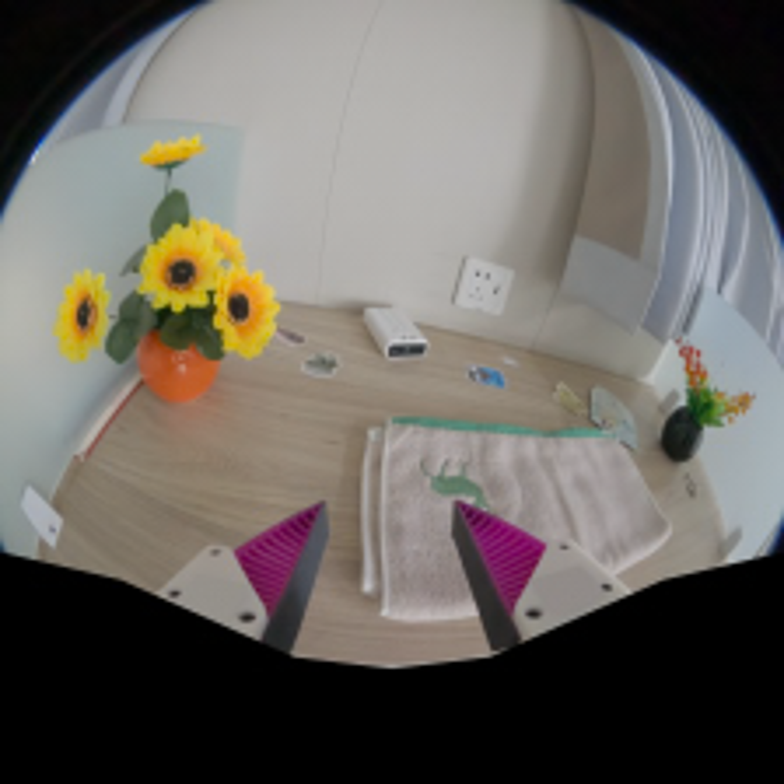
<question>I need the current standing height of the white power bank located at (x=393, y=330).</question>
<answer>3.0 cm</answer>
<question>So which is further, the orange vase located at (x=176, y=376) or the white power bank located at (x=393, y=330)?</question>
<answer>The white power bank</answer>
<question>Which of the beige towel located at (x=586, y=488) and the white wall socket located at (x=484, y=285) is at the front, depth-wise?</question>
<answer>The beige towel</answer>
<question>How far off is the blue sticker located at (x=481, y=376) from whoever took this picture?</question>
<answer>43.6 cm</answer>
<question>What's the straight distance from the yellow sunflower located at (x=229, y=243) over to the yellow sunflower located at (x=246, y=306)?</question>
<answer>9.1 cm</answer>
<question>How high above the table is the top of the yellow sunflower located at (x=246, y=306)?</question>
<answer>15.5 cm</answer>
